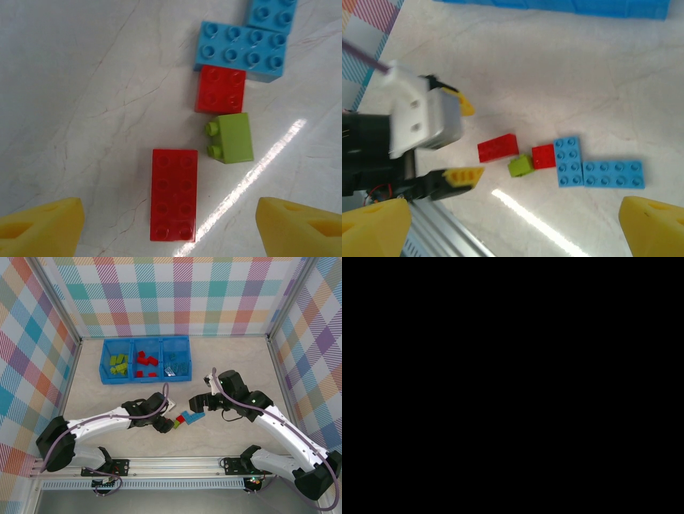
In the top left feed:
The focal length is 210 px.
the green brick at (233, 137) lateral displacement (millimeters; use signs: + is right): +41
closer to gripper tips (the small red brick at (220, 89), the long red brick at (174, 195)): long red brick
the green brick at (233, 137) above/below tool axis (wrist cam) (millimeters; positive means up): +8
